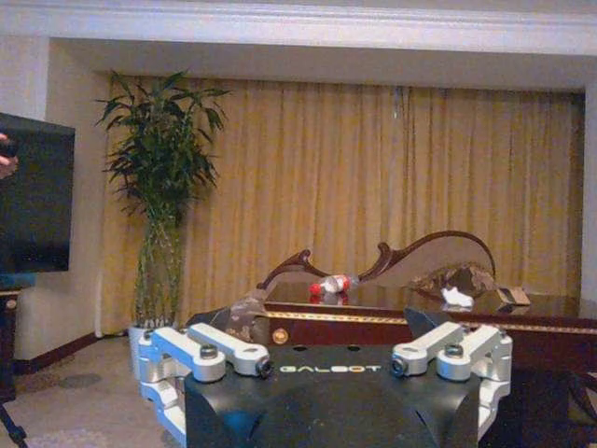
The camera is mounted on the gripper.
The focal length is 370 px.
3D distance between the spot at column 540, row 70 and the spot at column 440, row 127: 0.81 meters.
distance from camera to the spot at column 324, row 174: 3.19 meters.
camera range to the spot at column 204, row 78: 3.21 meters.
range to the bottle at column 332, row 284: 1.26 meters.
